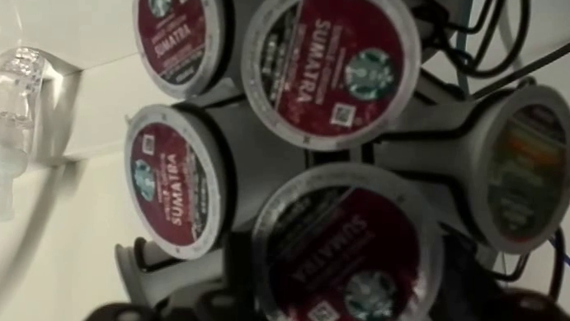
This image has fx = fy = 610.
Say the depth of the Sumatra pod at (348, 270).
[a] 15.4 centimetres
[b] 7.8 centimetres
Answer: [a]
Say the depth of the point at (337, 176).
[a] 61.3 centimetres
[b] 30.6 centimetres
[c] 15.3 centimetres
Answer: [c]
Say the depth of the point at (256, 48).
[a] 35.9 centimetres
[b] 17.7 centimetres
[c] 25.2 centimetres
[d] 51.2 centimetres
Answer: [b]
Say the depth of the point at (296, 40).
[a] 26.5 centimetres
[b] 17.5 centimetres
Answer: [b]
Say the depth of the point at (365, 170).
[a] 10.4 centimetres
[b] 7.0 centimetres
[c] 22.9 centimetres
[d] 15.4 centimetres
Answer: [d]
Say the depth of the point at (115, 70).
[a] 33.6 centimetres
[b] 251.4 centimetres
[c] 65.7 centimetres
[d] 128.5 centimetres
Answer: [c]
